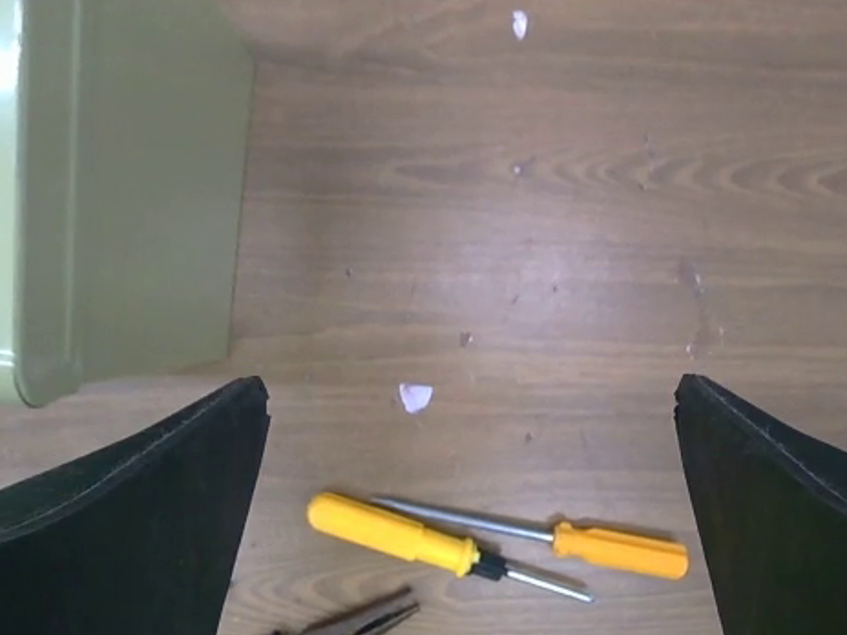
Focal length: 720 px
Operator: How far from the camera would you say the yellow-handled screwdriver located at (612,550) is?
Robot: 36 cm
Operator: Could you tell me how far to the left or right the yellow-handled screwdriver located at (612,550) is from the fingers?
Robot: 6 cm right
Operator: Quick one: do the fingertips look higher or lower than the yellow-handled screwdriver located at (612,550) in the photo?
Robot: higher
